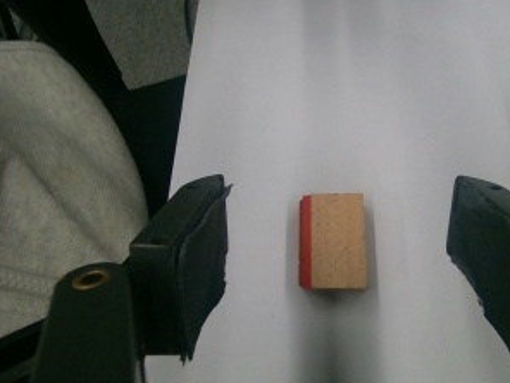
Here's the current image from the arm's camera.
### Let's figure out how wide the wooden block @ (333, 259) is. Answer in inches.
0.9 inches.

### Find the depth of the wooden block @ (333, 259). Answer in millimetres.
137 millimetres.

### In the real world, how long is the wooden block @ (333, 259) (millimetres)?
35 millimetres.

